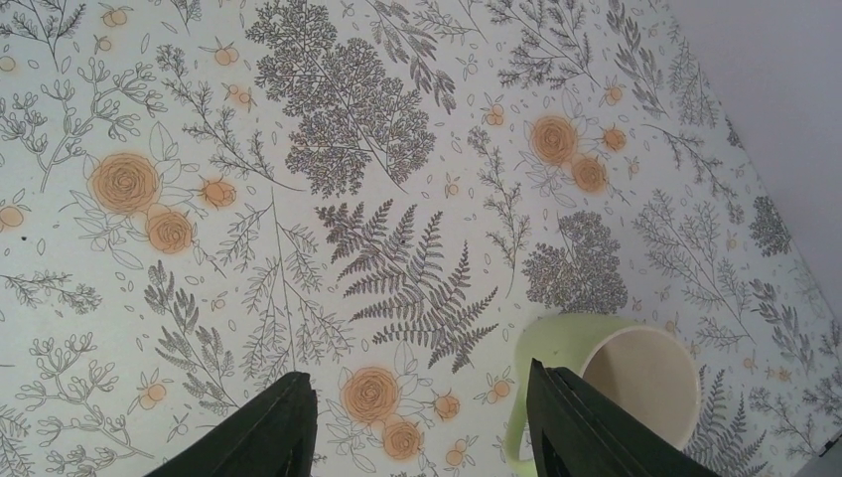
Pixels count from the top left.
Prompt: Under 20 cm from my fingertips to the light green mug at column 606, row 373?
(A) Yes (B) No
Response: B

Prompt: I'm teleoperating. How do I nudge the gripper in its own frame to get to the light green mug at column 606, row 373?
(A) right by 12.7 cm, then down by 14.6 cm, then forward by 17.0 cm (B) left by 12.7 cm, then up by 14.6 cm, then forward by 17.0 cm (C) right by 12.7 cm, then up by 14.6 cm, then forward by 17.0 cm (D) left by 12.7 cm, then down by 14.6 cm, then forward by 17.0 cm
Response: A

